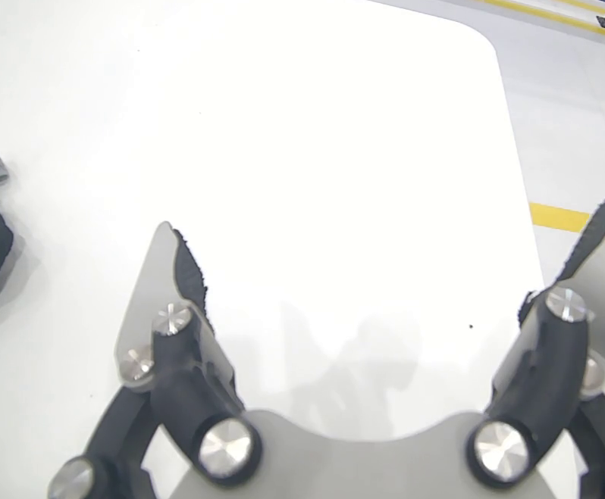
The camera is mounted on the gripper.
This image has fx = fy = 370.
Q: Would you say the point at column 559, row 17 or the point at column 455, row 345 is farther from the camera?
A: point at column 559, row 17
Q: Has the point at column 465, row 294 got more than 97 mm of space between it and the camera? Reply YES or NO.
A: YES
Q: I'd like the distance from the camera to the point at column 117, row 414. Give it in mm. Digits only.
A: 90
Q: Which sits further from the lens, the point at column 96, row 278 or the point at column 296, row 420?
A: point at column 96, row 278
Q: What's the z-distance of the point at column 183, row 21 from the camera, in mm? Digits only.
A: 341
